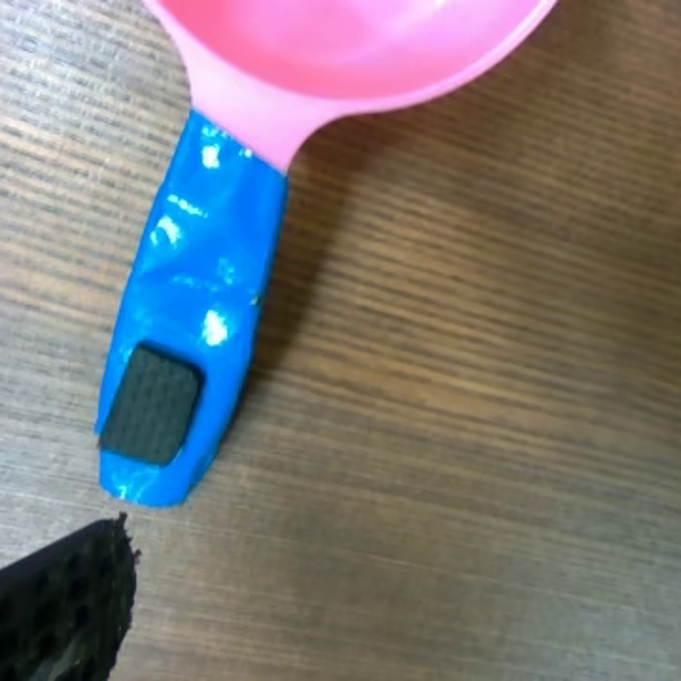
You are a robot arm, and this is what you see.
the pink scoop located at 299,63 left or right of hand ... left
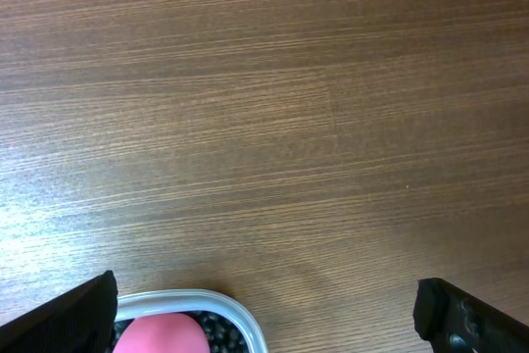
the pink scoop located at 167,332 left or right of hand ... left
